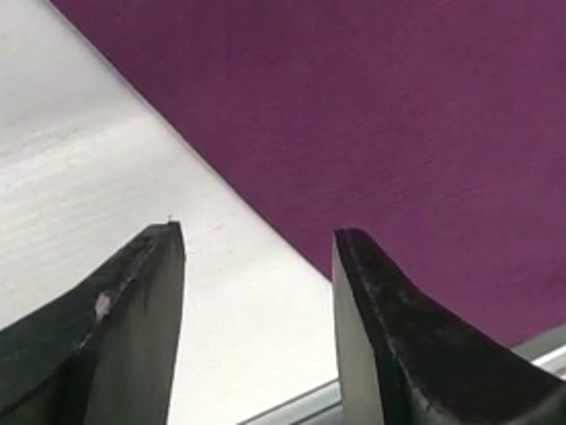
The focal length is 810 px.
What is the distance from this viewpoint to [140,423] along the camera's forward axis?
5.14 inches

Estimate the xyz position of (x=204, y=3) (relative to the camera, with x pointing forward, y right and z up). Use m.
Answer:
(0.168, -0.017, 0.045)

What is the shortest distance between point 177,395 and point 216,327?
0.085ft

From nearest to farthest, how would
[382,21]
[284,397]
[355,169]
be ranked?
[382,21] → [355,169] → [284,397]

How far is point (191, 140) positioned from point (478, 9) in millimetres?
78

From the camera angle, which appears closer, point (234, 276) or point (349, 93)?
point (349, 93)

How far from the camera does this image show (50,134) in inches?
6.88

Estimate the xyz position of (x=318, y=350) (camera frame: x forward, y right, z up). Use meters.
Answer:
(0.250, 0.011, -0.042)

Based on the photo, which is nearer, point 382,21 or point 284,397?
point 382,21

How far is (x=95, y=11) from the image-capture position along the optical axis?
161mm

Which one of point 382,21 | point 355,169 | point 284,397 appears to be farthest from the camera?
point 284,397

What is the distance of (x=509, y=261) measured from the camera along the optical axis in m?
0.26

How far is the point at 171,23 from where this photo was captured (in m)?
0.17

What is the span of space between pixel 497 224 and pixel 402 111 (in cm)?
5.9

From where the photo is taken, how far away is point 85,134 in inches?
7.01

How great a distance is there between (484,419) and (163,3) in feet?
0.41

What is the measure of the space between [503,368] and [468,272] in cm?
17.3

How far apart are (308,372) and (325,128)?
0.09m

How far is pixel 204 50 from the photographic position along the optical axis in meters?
0.17

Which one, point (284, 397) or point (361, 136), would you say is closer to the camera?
point (361, 136)

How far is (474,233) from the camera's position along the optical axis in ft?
0.79

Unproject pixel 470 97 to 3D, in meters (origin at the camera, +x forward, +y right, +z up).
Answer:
(0.210, 0.050, 0.030)

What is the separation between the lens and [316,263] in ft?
0.75
